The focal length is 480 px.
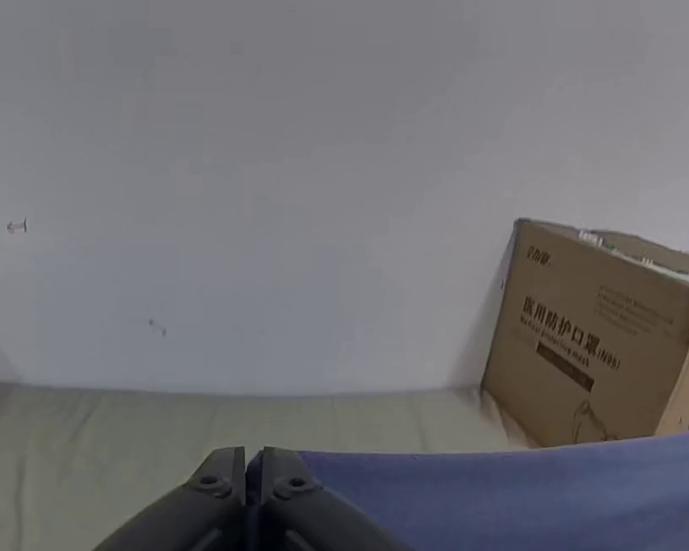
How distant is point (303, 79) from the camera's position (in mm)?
1001

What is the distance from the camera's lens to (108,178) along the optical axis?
93.3cm

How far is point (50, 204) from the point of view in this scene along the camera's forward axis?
0.90 m

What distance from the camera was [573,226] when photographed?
1.36 meters

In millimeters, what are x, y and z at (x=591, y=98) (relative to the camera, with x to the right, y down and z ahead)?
(745, -498, 1252)

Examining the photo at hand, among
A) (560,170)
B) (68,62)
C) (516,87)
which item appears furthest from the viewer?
(560,170)

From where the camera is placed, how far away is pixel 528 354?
1.23 meters

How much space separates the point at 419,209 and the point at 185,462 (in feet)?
2.60

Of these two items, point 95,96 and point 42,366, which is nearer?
point 95,96

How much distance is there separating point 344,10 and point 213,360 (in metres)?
0.89

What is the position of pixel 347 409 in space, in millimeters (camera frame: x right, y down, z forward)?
(15, 335, 1179)

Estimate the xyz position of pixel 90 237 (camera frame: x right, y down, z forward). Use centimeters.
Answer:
(-55.9, -8.2, 95.6)

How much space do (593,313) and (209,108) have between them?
965mm

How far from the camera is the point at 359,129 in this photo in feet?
3.53

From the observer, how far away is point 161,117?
3.056 feet

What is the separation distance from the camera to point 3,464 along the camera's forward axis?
2.320 ft

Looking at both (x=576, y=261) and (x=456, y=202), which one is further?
(x=456, y=202)

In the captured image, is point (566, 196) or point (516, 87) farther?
point (566, 196)

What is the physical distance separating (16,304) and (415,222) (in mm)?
992

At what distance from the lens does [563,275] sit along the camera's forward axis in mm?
1119

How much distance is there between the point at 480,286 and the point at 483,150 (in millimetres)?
370

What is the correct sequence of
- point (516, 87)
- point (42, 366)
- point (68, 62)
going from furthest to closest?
1. point (516, 87)
2. point (42, 366)
3. point (68, 62)

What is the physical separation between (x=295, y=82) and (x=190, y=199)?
351 mm
